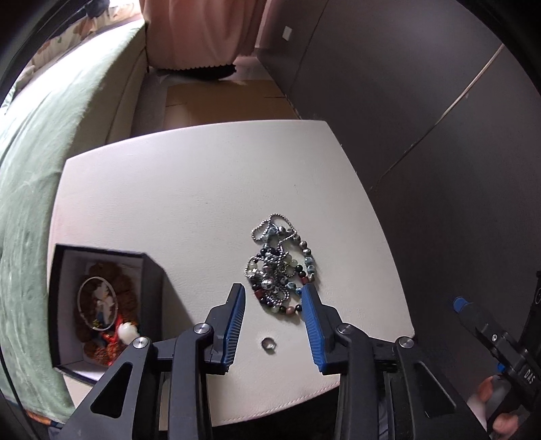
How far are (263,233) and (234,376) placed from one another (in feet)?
0.474

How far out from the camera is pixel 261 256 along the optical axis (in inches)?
7.71

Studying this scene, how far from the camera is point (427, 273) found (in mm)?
474

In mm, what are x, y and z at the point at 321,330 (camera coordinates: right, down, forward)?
(20, 39, 78)

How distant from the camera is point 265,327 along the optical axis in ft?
0.590

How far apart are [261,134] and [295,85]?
0.899 meters

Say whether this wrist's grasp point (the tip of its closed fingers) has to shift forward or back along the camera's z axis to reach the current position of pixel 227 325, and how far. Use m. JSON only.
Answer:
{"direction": "back", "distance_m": 0.051}

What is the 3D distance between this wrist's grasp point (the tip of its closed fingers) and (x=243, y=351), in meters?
0.083

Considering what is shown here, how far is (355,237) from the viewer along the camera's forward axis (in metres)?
0.234

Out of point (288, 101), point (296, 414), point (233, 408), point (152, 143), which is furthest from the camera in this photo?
point (288, 101)

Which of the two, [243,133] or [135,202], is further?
[243,133]

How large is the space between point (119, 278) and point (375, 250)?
0.913 ft

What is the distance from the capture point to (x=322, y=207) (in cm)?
23.9

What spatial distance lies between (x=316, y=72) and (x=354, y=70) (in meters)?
0.248

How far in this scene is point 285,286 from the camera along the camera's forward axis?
0.640 ft

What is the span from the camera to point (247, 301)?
7.31 inches

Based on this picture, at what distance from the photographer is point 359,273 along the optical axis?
8.60 inches

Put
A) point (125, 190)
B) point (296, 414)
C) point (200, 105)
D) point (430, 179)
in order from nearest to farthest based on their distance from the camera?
point (296, 414) → point (125, 190) → point (430, 179) → point (200, 105)

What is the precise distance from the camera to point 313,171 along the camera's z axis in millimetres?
256

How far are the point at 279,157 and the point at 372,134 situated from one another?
0.499 meters

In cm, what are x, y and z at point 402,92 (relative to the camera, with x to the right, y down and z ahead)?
(36.8, -40.3, 39.7)

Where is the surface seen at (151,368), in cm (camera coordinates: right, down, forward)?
(-4.5, 4.9, 5.6)

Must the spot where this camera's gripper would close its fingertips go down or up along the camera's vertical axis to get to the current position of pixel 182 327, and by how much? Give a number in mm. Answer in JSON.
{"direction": "down", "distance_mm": 49}

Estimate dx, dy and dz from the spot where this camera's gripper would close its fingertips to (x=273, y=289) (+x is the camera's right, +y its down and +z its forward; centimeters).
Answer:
(0.2, 1.5, 5.7)

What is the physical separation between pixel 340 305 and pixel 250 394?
0.128 m

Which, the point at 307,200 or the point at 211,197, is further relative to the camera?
the point at 307,200

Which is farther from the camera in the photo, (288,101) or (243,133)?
(288,101)
